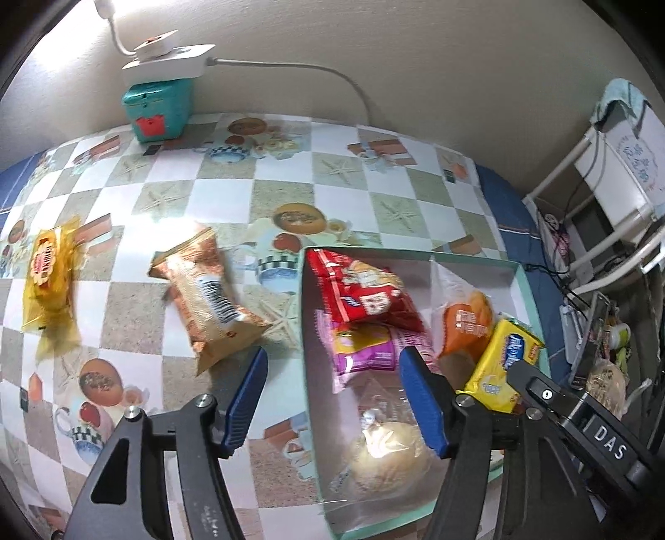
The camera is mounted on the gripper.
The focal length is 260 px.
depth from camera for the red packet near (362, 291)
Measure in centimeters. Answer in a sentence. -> The z-distance from the camera to the red packet near (362, 291) is 17.5cm.
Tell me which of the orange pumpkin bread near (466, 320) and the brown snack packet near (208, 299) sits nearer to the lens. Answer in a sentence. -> In the comparison between the orange pumpkin bread near (466, 320) and the brown snack packet near (208, 299), the closer to the camera is the brown snack packet.
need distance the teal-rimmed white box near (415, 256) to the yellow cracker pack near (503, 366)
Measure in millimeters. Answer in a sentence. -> The 3D distance between the teal-rimmed white box near (415, 256) and the yellow cracker pack near (503, 366) comes to 130mm.
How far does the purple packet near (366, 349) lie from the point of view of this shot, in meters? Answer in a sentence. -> Along the camera's viewing axis, the purple packet near (366, 349) is 0.161m out.
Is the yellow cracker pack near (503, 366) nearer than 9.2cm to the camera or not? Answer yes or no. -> No.
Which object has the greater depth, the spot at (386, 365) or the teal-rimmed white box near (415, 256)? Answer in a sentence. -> Checking the spot at (386, 365) against the teal-rimmed white box near (415, 256), the farther from the camera turns out to be the teal-rimmed white box near (415, 256).
